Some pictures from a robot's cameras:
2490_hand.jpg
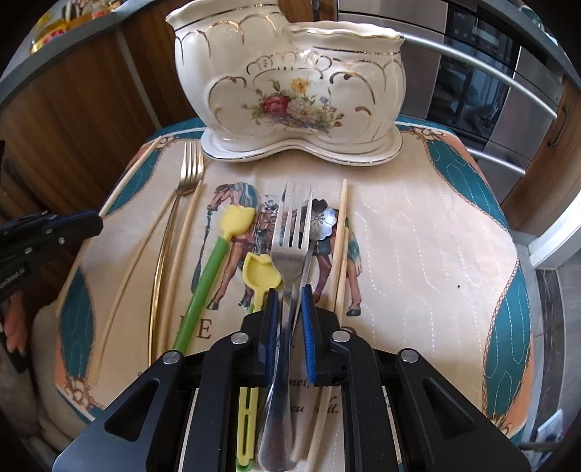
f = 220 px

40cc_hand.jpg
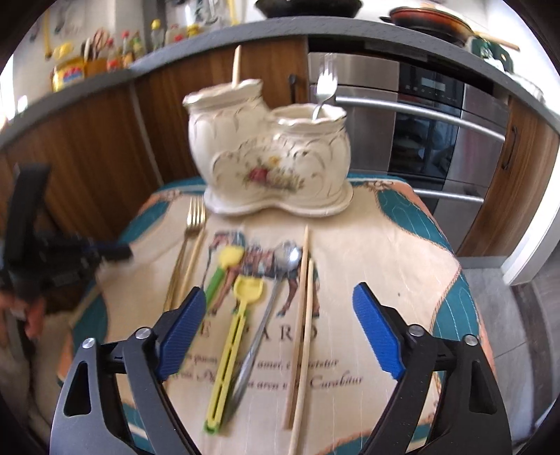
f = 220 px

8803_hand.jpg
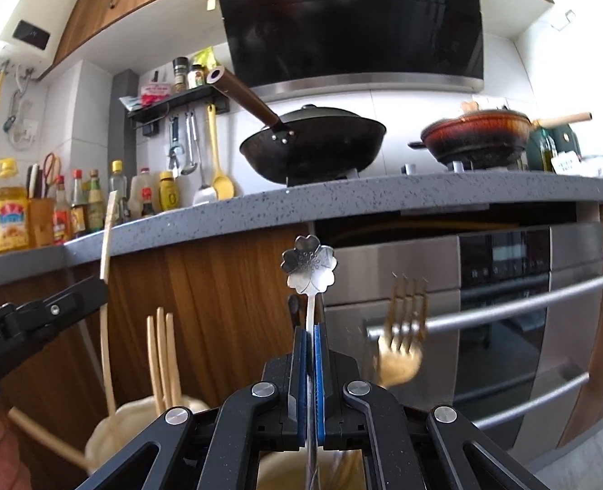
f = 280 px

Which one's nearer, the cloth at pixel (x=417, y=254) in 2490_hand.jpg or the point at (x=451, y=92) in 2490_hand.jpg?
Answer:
The cloth at pixel (x=417, y=254) in 2490_hand.jpg.
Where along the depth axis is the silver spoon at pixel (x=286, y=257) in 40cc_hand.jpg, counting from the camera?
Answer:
21.1 cm.
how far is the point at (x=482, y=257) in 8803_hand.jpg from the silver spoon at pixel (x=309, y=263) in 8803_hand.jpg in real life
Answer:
32.6 cm.
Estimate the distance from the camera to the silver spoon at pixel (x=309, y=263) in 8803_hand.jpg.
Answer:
14.0 cm.
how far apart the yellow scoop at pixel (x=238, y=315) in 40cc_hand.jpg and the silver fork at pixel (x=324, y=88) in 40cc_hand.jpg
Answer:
25.6 cm.
